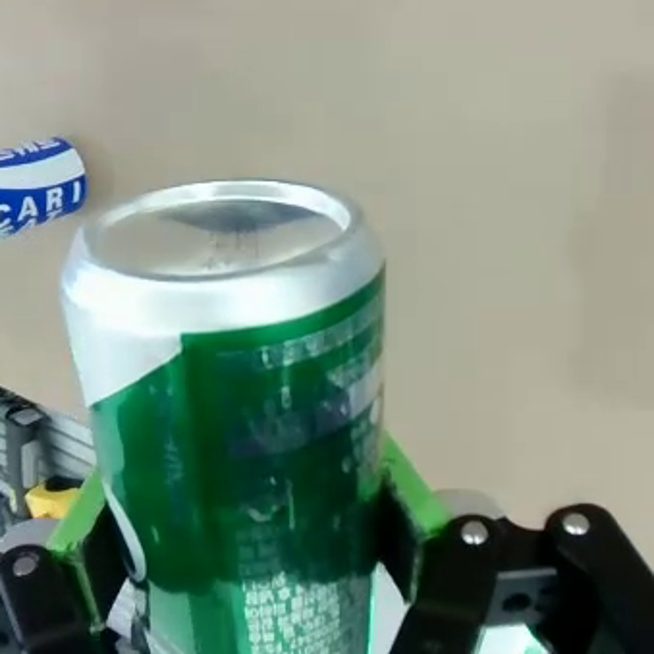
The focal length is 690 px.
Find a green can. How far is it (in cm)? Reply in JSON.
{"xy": [226, 299], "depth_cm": 9.4}
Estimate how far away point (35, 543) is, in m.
0.11
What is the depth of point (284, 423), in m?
0.10
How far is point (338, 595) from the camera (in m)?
0.12
